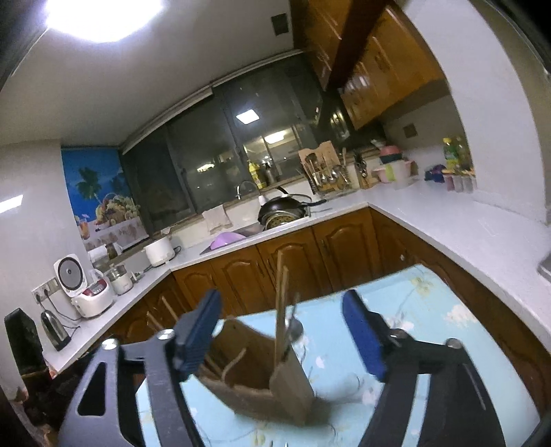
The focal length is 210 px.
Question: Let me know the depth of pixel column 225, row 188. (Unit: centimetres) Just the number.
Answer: 194.1

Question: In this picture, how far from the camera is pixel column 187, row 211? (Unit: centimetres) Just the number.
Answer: 205.1

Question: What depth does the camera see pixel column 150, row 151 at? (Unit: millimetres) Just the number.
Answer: 1910

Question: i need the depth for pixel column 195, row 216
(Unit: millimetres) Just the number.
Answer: 1918

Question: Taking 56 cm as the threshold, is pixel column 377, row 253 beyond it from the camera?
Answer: yes

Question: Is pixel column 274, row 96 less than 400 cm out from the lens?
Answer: yes

